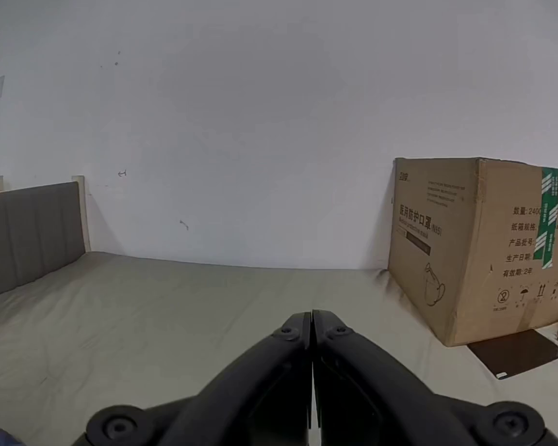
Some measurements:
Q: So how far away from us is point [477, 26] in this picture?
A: about 87 cm
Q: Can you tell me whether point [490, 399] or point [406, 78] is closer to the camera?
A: point [490, 399]
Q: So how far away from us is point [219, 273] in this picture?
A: about 113 cm
